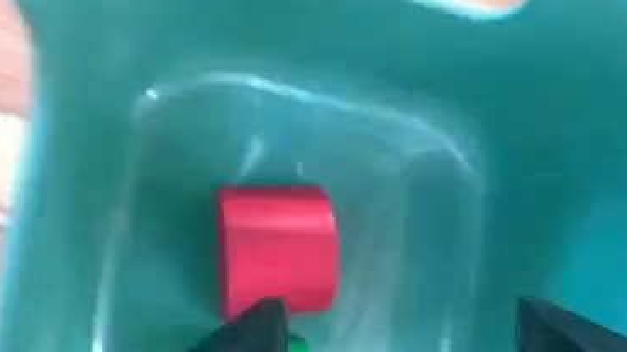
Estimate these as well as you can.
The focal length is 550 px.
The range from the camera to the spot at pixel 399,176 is 17.8 cm.
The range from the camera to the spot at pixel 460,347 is 17.5 cm.
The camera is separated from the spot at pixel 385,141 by 17.7 cm.
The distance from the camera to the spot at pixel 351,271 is 17.1 cm.
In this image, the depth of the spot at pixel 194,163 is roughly 16.1 cm.
